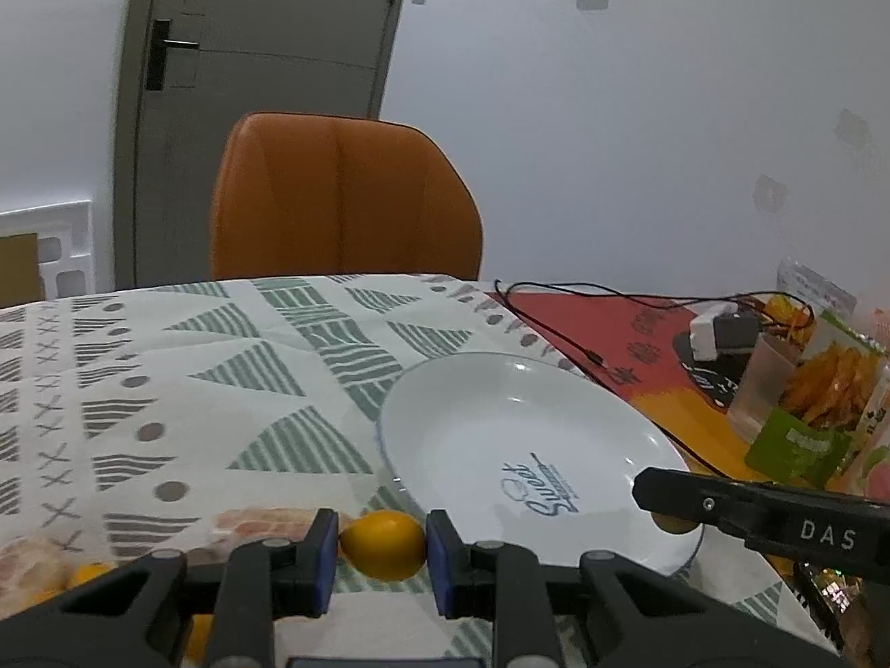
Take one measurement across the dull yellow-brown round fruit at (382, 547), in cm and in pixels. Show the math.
Actual span ≈ 2.0 cm
Edges: (382, 510), (382, 579)
Span in pixels = 579 - 510 = 69 px
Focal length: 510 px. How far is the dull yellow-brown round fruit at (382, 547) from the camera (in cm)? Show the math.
Distance = focal length * actual span / span in pixels = 510 * 2.0 / 69 = 14.8 cm
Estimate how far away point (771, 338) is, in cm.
40.4
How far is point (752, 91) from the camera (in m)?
0.554
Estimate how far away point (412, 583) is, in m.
0.231
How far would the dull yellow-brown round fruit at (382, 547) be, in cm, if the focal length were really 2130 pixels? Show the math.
Distance = focal length * actual span / span in pixels = 2130 * 2.0 / 69 = 61.7 cm
